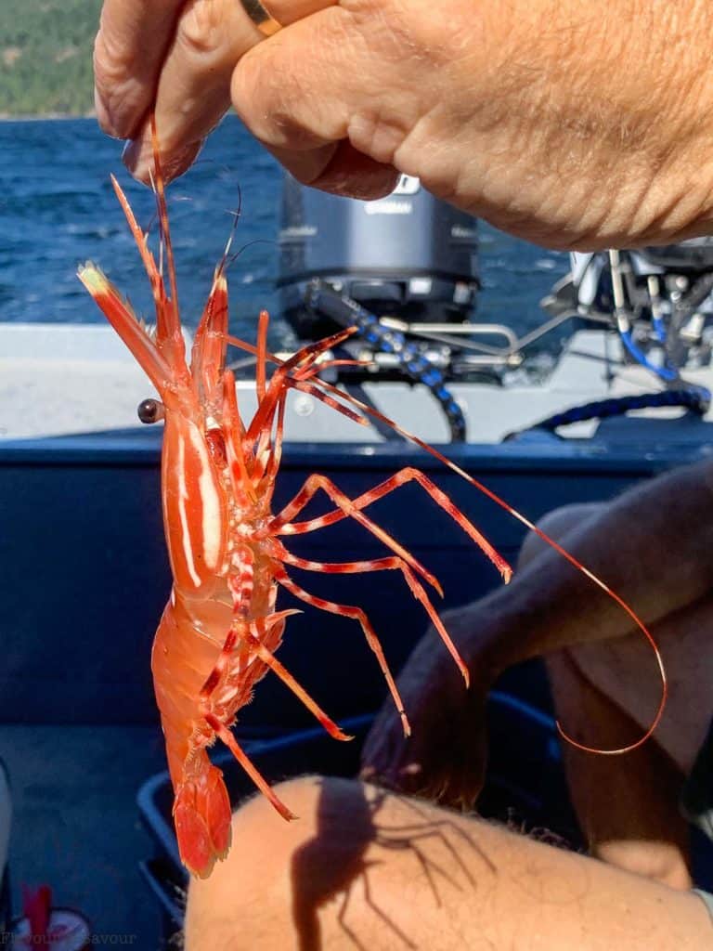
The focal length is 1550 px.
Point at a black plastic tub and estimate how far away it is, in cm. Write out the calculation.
Position in the image: (313, 749)
Edge pixels: (146, 822), (560, 757)
Size in the image = sqrt((560 - 146)^2 + (822 - 757)^2) = 419 px
Physical size ≈ 47.0 cm
Depth = focal length * physical size / size in the image = 1550 * 47.0 / 419 = 173.9 cm
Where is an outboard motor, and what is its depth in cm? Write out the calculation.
Position in the image: (377, 254)
Edge pixels: (279, 247), (477, 263)
Size in the image = sqrt((477 - 279)^2 + (263 - 247)^2) = 199 px
Physical size ≈ 34.0 cm
Depth = focal length * physical size / size in the image = 1550 * 34.0 / 199 = 264.8 cm
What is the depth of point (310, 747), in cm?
169.7
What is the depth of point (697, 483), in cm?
151.9
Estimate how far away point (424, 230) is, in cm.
265.7
